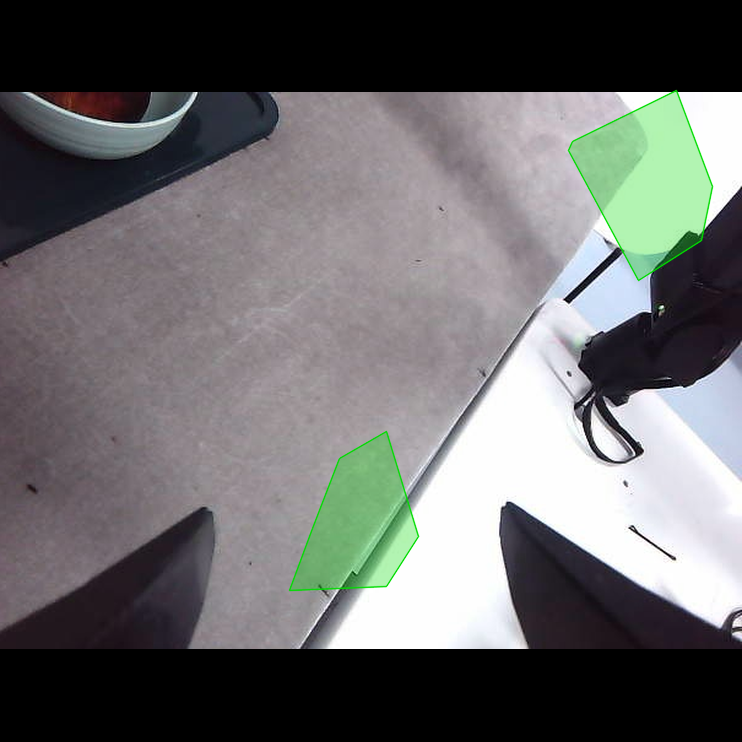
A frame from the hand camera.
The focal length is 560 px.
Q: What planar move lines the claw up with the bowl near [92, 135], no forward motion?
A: left: 0.144 m, then up: 0.092 m
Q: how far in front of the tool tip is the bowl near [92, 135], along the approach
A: around 0.223 m
